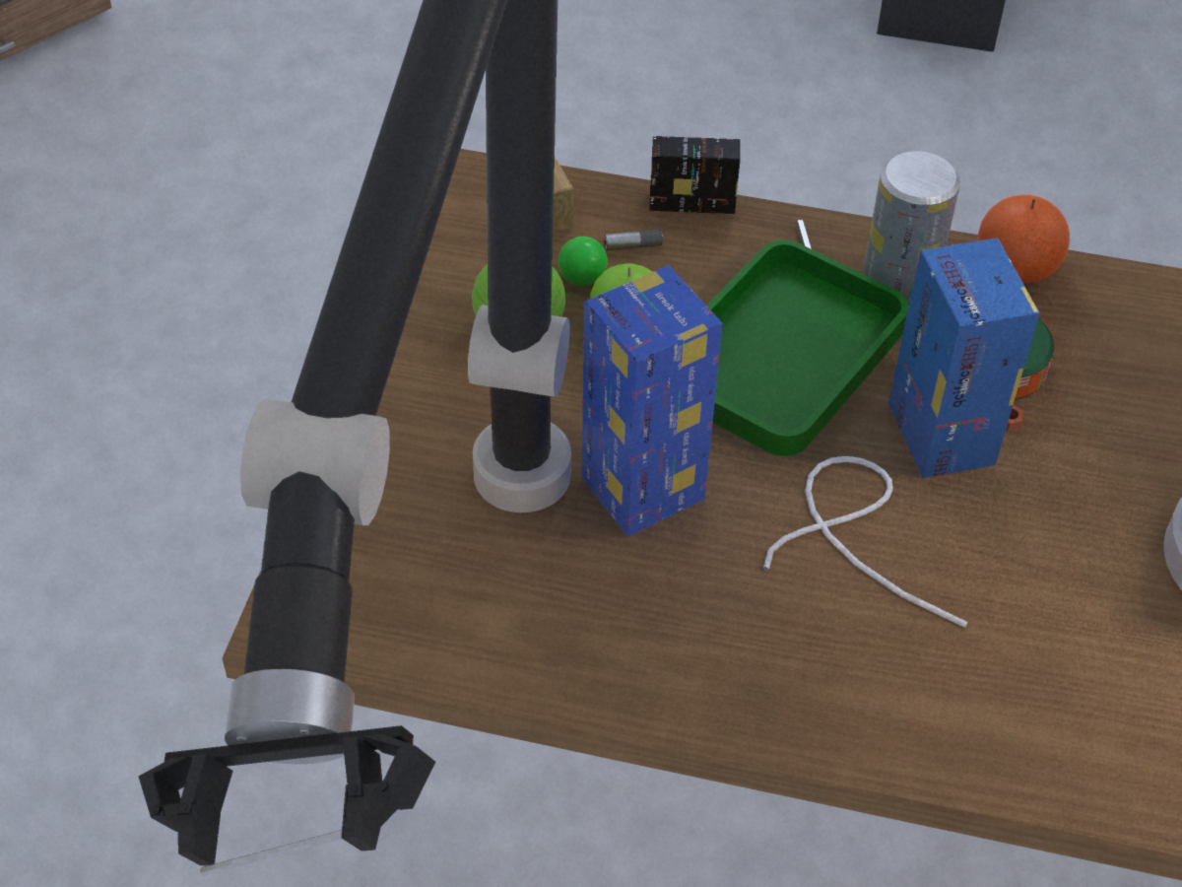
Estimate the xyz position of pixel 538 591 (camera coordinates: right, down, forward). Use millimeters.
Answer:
(-40, 112, 1358)

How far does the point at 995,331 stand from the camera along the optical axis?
131.6 cm

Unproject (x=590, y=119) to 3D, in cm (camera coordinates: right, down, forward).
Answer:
(-0.1, -51.4, 285.4)

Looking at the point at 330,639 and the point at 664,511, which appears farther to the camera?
the point at 664,511

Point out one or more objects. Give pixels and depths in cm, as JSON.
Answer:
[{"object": "can", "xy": [909, 216], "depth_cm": 148.2}, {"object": "ball", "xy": [582, 261], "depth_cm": 153.8}]

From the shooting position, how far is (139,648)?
2196 millimetres

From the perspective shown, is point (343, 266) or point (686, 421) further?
point (686, 421)

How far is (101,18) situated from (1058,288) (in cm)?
197.1

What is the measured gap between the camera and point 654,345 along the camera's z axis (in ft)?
4.10

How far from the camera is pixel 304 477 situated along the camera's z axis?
92.2cm

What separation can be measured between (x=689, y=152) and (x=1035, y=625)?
1.717ft

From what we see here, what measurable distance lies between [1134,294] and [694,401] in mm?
486

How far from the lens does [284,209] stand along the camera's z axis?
8.887 ft

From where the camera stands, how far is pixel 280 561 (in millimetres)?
902

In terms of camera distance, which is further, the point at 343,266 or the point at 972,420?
the point at 972,420

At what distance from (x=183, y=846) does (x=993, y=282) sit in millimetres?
751

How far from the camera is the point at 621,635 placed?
133.4 centimetres

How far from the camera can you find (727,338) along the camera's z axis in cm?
152.8
